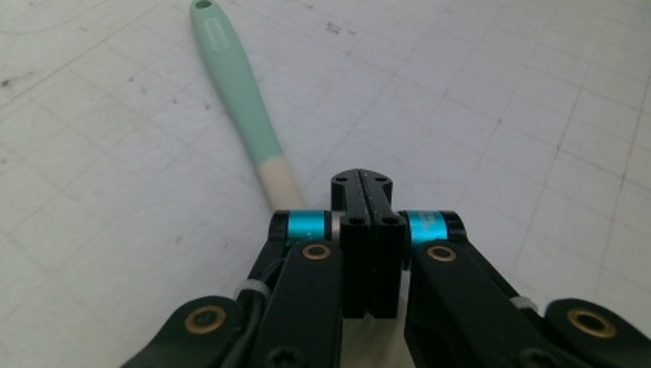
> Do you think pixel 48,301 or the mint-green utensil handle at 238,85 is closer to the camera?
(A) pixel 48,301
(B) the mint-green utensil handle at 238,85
A
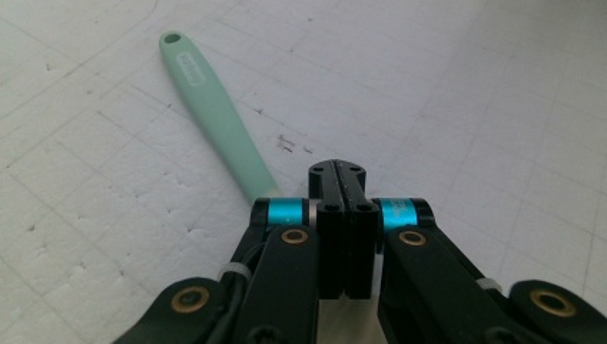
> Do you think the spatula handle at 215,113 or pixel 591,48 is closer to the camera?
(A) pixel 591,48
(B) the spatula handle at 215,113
B
